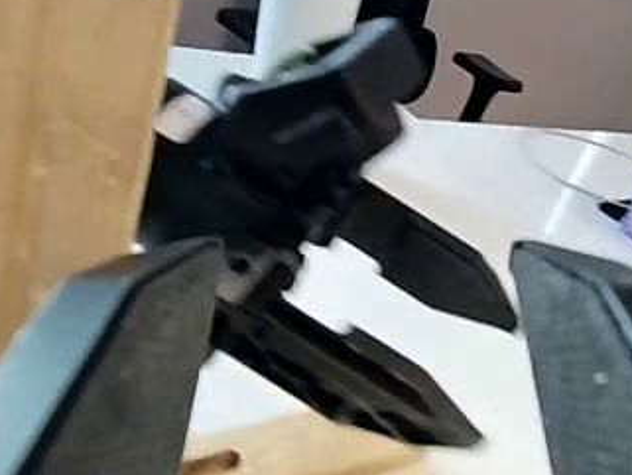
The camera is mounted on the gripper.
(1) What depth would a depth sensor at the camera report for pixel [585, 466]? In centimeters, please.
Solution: It's about 7.4 cm away.
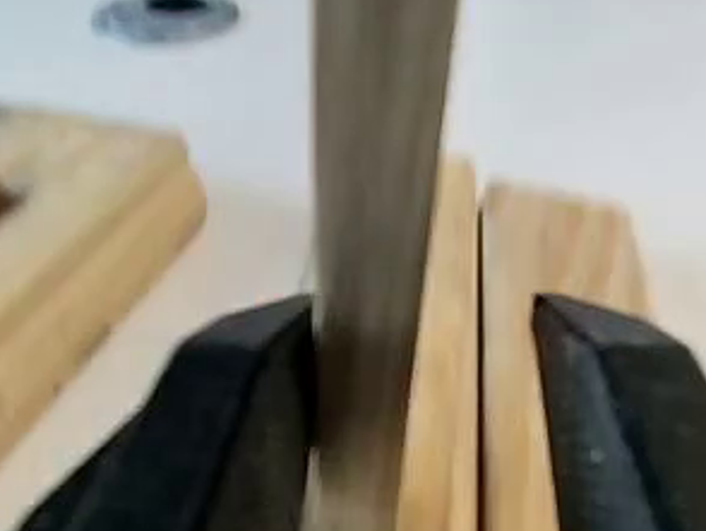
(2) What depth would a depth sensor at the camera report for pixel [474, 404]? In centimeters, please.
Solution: It's about 12.8 cm away.
